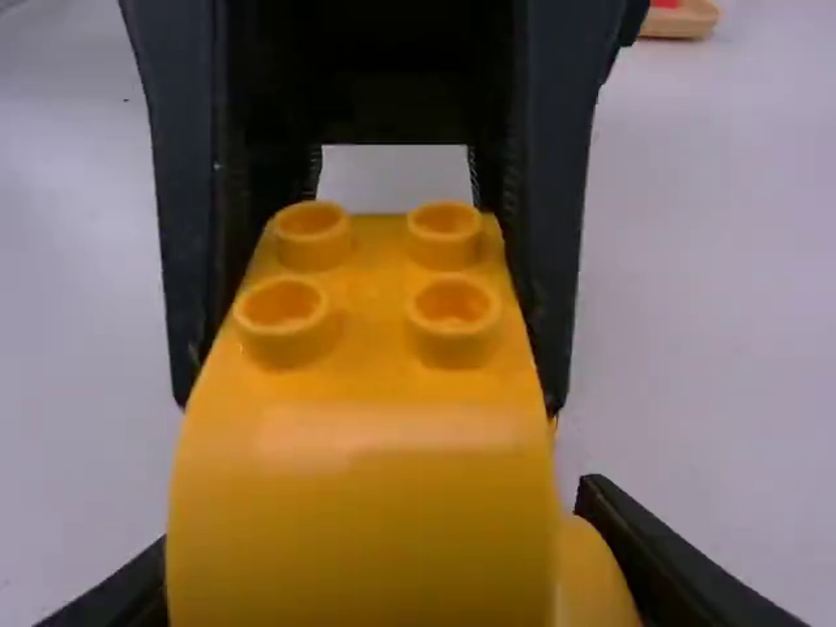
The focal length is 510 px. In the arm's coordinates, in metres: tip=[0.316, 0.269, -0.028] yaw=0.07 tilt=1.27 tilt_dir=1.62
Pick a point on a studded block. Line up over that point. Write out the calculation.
Studded block: at (366, 510)
Where the gripper would land: (423, 507)
Gap right in the picture ~ -0.008 m
Gap up in the picture ~ -0.024 m
Picture right, in the arm's axes = (cos(yaw), sin(yaw)) = (cos(0.07), sin(0.07)) = (0.998, 0.070)
Picture up, in the arm's axes = (-sin(yaw), cos(yaw)) = (-0.070, 0.998)
Move = gap right * picture right + gap up * picture up = -0.008 * (0.998, 0.070) + (-0.024) * (-0.070, 0.998) = (-0.006, -0.025) m
Target = tip + move = (0.316, 0.269) + (-0.006, -0.025) = (0.310, 0.244) m
Distance to move = sqrt((-0.006)**2 + (-0.025)**2) = 0.026 m
Lined up already (within 0.02 m)? 0.026 >= 0.02, so no
